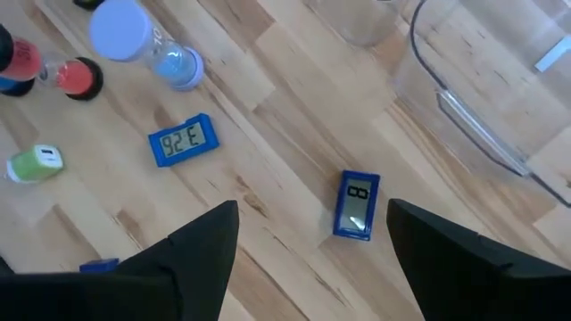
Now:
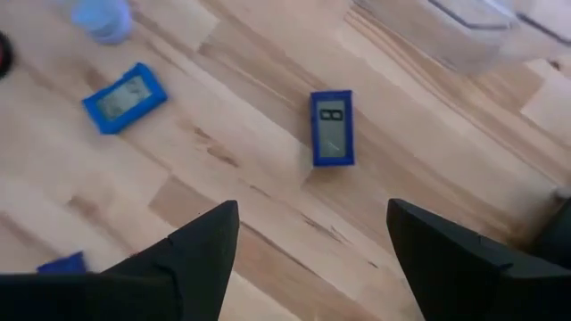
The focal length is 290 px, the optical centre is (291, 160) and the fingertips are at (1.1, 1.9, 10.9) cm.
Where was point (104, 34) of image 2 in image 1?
[179, 84]
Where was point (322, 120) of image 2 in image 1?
[348, 195]
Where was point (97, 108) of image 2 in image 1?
[159, 143]
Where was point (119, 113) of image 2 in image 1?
[175, 151]
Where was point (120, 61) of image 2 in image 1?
[186, 106]
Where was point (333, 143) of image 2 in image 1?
[354, 217]
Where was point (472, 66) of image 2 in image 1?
[493, 176]
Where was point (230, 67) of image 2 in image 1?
[277, 130]
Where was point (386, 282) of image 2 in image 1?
out of view
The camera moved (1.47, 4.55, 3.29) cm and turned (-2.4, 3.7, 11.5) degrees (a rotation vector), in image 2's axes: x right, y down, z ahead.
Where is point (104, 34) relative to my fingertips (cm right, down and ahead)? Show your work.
In image 1: (179, 84)
Lens distortion: small
Without the rotation = (179, 84) rotated by (2.4, -3.7, -11.5) degrees = (141, 95)
Disparity in y = 95 - 34 = 61 px
Pixels from centre = 95 - 160 = -65 px
Depth = (focal length * move down - pixels from centre * move ahead) / disparity = (290 * 4.55 - (-65) * 3.29) / 61 = (1319.5 - (-213.85)) / 61 = 1533.35 / 61 = 25.1 cm
Right of the camera ~ -16.4 cm
Down from the camera ~ -11.1 cm
From the fingertips = (right, down, depth) - fingertips = (-16.4, -11.1, 25.1) - (1.1, 1.9, 10.9) = (-17.5, -13.0, 14.2) cm
Between the fingers? no
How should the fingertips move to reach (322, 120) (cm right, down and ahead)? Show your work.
In image 1: (348, 195)
Lens distortion: small
Without the rotation = (348, 195) rotated by (2.4, -3.7, -11.5) degrees = (333, 172)
Disparity in y = 172 - 120 = 52 px
Pixels from centre = 172 - 160 = 12 px
Depth = (focal length * move down - pixels from centre * move ahead) / disparity = (290 * 4.55 - 12 * 3.29) / 52 = (1319.5 - 39.48) / 52 = 1280.02 / 52 = 24.6 cm
Right of the camera = (x - centre x) * depth / focal length = (322 - 291) * 24.6 / 290 = 2.6 cm
Down from the camera = (y - centre y) * depth / focal length = (120 - 160) * 24.6 / 290 = -3.4 cm
From the fingertips = (right, down, depth) - fingertips = (2.6, -3.4, 24.6) - (1.1, 1.9, 10.9) = (1.5, -5.3, 13.7) cm
Between the fingers? no
